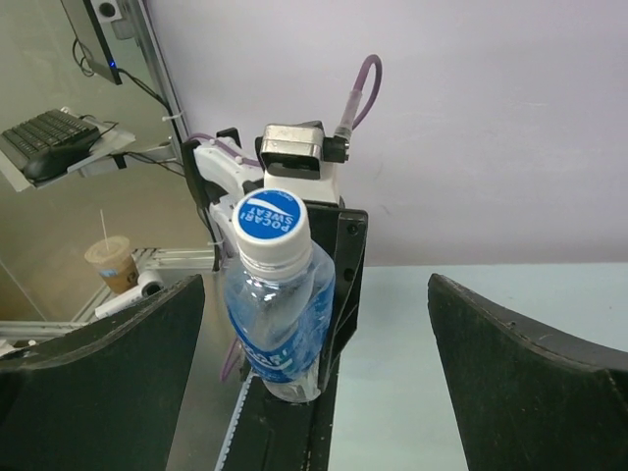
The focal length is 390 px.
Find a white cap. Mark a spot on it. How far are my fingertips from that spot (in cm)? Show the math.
Where the fingertips would meet: at (315, 281), depth: about 14.9 cm
White cap: at (271, 225), depth: about 15.2 cm
Ahead = object depth - fingertip depth = 15.2 - 14.9 = 0.3 cm
Right of the fingertips: about -1.7 cm
Down from the fingertips: about -2.2 cm
Distance = sqrt(ahead^2 + right^2 + down^2) = sqrt(0.3^2 + (-1.7)^2 + (-2.2)^2) = 2.8 cm
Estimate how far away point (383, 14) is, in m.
0.650
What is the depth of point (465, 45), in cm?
66.0
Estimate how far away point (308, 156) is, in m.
0.271
